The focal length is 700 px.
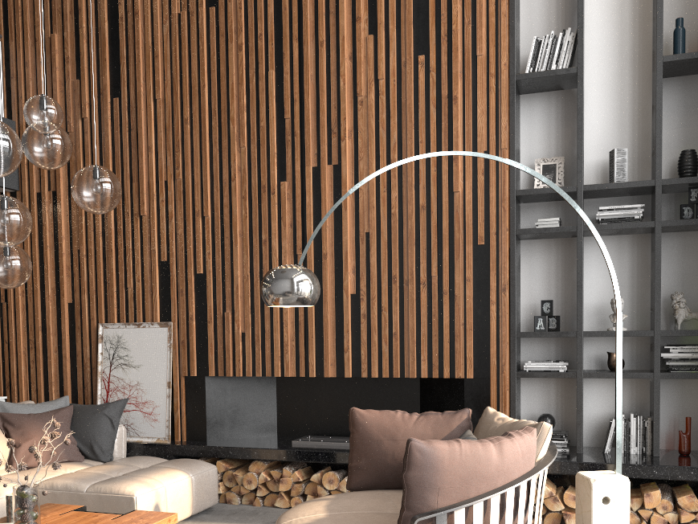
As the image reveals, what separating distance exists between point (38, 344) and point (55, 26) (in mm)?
2734

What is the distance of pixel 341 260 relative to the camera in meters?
5.42

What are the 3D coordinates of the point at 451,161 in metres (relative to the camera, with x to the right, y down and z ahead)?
(0.74, -0.71, 5.21)

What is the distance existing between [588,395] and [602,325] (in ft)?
1.75

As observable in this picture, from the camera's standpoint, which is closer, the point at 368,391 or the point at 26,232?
the point at 26,232

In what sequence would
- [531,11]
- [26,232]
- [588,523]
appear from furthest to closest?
[531,11] > [588,523] > [26,232]

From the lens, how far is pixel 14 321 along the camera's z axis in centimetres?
641

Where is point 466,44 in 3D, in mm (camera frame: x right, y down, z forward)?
(828, -1508, 5220)

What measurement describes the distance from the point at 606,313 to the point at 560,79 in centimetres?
172

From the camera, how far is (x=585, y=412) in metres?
5.17

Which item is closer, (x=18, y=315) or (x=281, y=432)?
(x=281, y=432)

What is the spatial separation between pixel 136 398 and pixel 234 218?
5.62 feet

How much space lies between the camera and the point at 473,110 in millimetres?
5187

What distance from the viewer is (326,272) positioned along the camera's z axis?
541 centimetres

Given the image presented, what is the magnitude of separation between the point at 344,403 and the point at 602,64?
3.24 m

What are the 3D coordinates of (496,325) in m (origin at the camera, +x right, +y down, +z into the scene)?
(1.05, 0.45, 4.98)

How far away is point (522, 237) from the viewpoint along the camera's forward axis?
17.4 feet

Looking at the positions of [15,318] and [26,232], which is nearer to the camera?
[26,232]

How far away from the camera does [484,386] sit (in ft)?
16.4

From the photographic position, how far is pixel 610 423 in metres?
4.87

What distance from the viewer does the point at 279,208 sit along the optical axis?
18.5 ft

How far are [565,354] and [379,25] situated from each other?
2792 millimetres

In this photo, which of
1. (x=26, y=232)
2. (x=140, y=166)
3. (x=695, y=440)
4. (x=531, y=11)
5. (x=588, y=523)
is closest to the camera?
(x=26, y=232)
